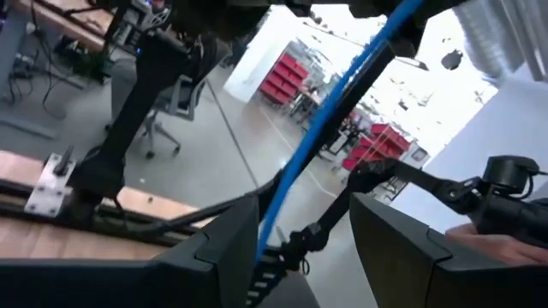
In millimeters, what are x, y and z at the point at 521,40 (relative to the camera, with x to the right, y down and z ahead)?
(2319, -1094, 2594)

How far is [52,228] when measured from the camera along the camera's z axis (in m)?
0.518

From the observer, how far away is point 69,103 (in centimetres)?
225.4

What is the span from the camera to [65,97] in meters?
2.294

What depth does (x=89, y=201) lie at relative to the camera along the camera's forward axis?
0.541 m

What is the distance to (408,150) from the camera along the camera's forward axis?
4.970 metres

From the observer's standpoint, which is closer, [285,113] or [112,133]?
[112,133]

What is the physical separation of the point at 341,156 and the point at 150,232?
5562 millimetres

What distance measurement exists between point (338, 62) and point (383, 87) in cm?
100.0

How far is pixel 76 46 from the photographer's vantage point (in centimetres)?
253.2

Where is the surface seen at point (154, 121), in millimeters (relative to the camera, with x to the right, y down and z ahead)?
(-1119, -325, 2551)

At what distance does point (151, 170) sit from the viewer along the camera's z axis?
2.235m

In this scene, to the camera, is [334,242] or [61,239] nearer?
[61,239]

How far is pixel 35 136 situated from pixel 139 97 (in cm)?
184.3

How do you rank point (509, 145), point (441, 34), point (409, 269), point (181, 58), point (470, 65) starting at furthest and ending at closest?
point (441, 34)
point (470, 65)
point (509, 145)
point (181, 58)
point (409, 269)

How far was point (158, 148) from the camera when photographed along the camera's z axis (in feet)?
8.441

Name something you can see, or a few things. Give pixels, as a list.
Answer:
- blue strand (329, 104)

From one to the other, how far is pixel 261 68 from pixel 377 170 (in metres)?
4.984
